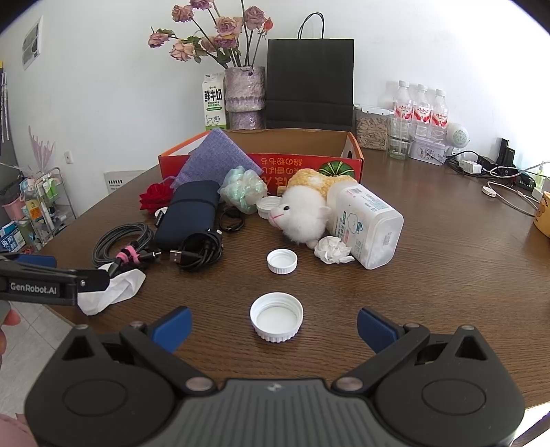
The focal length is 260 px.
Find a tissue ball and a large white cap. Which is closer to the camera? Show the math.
Tissue ball: at (332, 251), depth ≈ 25.7 cm
Large white cap: at (277, 316), depth ≈ 19.8 cm
Compare the depths: 19.8 < 25.7
Closer to the camera: large white cap
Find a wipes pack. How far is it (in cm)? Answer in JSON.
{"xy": [364, 224], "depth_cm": 23.1}
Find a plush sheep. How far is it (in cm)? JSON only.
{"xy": [306, 213], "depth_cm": 26.8}
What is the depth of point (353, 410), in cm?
4.6
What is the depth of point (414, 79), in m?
0.583
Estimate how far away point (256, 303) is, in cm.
20.3
